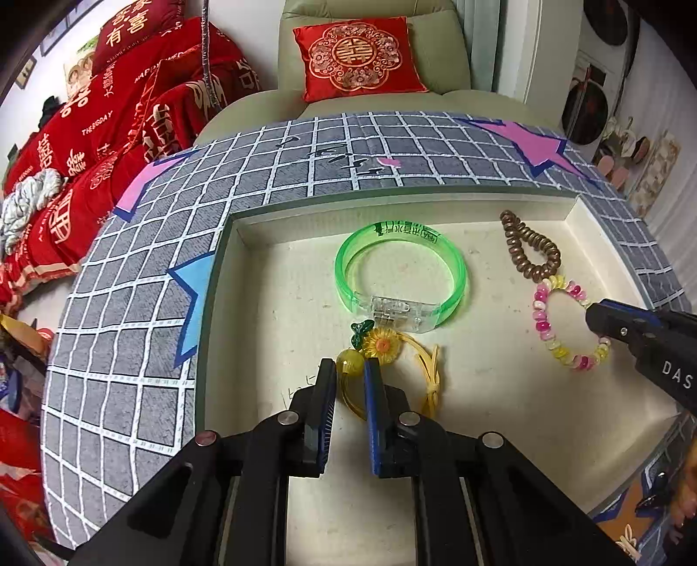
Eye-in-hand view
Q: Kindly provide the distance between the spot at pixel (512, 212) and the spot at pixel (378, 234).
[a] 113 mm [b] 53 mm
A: a
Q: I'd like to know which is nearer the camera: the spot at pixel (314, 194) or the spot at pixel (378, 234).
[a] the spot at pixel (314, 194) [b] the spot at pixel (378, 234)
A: b
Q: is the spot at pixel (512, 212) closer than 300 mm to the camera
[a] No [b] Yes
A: b
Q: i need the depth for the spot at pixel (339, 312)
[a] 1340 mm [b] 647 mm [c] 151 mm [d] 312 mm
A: c
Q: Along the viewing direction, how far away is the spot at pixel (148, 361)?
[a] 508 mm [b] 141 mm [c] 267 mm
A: b
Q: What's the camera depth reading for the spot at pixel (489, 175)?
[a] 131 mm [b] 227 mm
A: b
